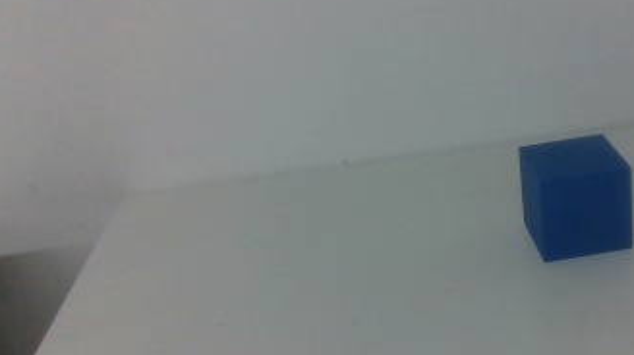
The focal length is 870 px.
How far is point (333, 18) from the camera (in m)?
0.610
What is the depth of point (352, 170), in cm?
65.2
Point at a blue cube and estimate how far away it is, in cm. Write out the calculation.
Pixel: (575, 170)
Edge pixels: (569, 139), (587, 253)
Apparent span = √((587 − 569)² + (253 − 139)²) = 115 px
Physical span ≈ 6.7 cm
Depth = focal length × physical span ÷ apparent span = 870 × 6.7 ÷ 115 = 50.7 cm
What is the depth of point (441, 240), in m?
0.538
